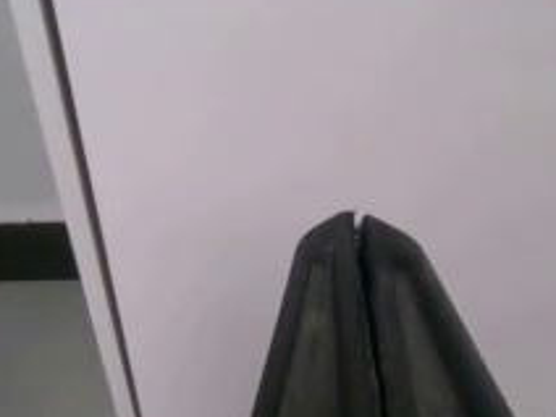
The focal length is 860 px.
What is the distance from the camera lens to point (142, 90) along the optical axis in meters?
0.246

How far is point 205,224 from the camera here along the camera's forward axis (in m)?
0.288

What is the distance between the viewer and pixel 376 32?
23.6 centimetres

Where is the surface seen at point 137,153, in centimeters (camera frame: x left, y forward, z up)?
(4.2, 26.3, 1.6)

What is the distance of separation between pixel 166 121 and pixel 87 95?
0.024m

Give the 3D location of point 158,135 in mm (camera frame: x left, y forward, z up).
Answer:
(35, 258, 21)

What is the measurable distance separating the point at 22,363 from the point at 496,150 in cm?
41.9

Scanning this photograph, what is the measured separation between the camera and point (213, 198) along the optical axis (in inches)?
10.97

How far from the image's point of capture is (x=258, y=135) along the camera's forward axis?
0.853ft

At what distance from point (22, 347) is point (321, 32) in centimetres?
43.3

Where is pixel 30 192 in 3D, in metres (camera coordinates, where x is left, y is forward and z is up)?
(0.168, 0.586, 0.009)

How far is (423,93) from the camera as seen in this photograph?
9.90 inches

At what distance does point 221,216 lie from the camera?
0.936 feet

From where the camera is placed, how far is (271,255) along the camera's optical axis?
30.1 cm

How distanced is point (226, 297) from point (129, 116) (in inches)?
3.62

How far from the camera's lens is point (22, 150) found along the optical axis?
1.835 ft
